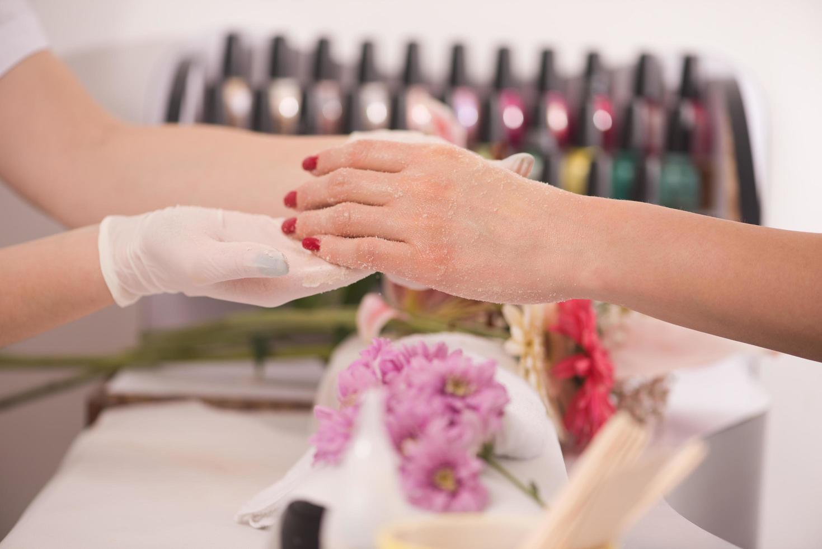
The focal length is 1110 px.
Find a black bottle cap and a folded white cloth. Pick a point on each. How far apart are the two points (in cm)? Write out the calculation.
Black bottle cap: pixel (633, 127), depth ≈ 87.7 cm
Folded white cloth: pixel (512, 442), depth ≈ 52.3 cm
Offset across the image ≈ 23.4 cm
Depth offset = 87.7 - 52.3 = 35.4 cm
Straight-line distance = √(offset across the image² + depth offset²) = √(23.4² + 35.4²) = 42.4 cm
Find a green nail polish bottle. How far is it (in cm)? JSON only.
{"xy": [680, 164], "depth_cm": 87.6}
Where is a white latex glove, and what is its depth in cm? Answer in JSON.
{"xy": [211, 257], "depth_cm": 57.7}
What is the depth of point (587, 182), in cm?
87.1
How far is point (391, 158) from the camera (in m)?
0.61
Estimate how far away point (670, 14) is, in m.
0.97
